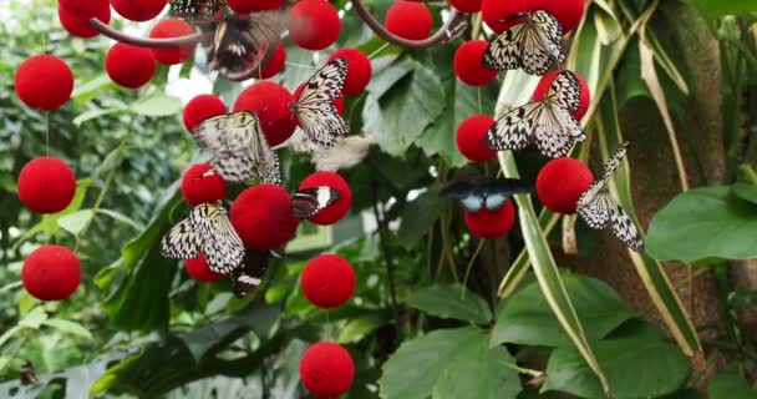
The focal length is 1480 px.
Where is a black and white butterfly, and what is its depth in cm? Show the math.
Pixel: (609, 207)
Endpoints: (605, 163), (626, 246)
Size in the image = √((626 - 605)² + (246 - 163)²) = 86 px
Actual size ≈ 8.6 cm
Depth = focal length × actual size / size in the image = 1480 × 8.6 / 86 = 148.0 cm
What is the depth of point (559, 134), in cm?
135.1
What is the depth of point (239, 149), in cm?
118.7
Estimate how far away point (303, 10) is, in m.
1.320
